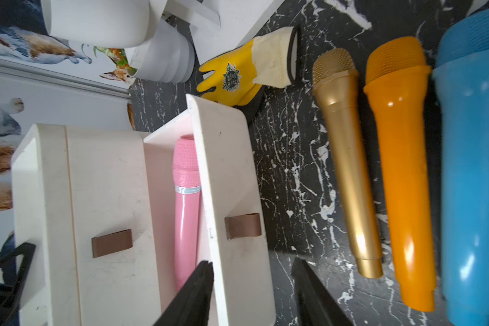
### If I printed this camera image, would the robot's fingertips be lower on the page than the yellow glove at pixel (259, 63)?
Yes.

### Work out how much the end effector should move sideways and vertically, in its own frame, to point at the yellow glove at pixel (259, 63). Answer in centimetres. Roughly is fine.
1 cm to the right and 9 cm up.

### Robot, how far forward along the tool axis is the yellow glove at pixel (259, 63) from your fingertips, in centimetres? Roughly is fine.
About 25 cm.

